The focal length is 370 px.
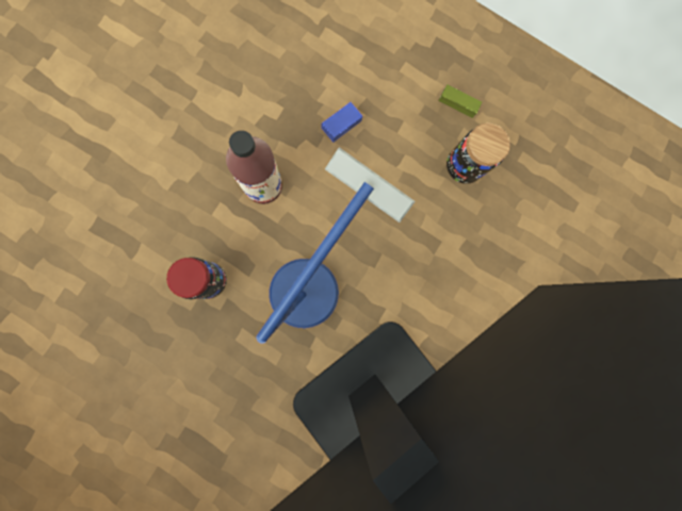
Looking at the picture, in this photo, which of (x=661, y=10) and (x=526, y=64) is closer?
(x=526, y=64)

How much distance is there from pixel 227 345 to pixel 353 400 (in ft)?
0.72

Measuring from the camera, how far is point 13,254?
1.926ft

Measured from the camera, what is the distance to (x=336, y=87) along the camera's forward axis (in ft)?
2.14

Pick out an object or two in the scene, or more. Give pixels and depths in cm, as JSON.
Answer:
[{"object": "monitor", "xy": [509, 411], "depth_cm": 31.8}, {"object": "bottle", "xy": [254, 167], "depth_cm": 48.0}, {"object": "block", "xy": [341, 121], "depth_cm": 62.4}, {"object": "jar", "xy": [196, 279], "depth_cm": 50.0}]

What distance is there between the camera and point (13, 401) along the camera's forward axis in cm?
56.3

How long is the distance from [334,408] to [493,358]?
27.4 cm

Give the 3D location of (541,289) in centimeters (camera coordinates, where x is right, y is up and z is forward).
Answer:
(28.0, -4.7, 50.8)

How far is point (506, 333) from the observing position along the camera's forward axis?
45.9 cm

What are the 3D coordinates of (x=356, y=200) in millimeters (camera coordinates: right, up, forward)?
(15, 52, 349)

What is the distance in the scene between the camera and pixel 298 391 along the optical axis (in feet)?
1.91

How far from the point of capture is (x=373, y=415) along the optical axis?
442 millimetres

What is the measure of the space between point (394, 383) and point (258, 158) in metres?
0.40

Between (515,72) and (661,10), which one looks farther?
(661,10)

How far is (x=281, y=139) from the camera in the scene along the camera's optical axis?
2.082 feet

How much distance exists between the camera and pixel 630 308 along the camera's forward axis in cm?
33.2

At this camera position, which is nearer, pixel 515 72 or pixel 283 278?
pixel 283 278

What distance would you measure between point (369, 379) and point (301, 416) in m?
0.12
